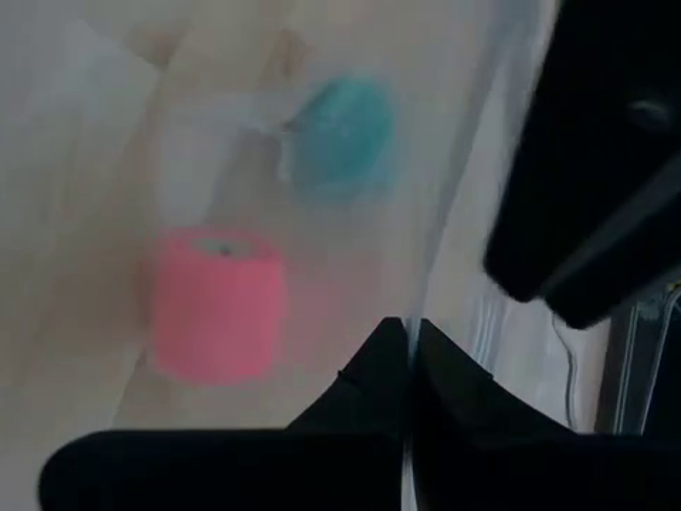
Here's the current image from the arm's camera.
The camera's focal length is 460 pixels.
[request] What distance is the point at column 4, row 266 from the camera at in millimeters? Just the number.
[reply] 181
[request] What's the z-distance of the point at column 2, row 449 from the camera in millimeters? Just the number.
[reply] 178
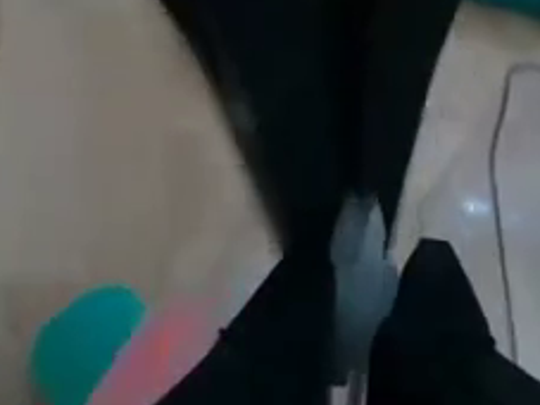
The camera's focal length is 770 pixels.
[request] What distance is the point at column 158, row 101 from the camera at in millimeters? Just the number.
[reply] 440
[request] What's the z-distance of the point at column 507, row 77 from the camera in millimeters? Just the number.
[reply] 580
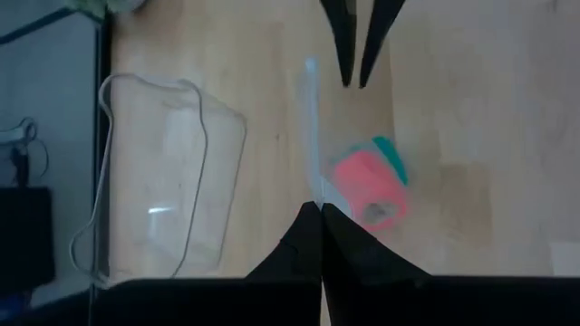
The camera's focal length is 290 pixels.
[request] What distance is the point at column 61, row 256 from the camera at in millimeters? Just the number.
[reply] 544
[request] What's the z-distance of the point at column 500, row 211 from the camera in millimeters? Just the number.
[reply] 286
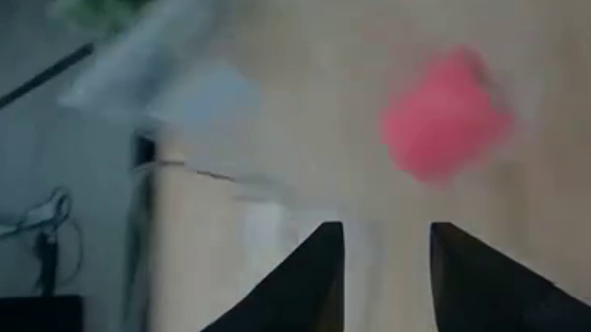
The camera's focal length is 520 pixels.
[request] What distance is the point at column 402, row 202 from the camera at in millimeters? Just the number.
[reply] 362
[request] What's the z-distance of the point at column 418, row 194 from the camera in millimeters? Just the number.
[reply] 354
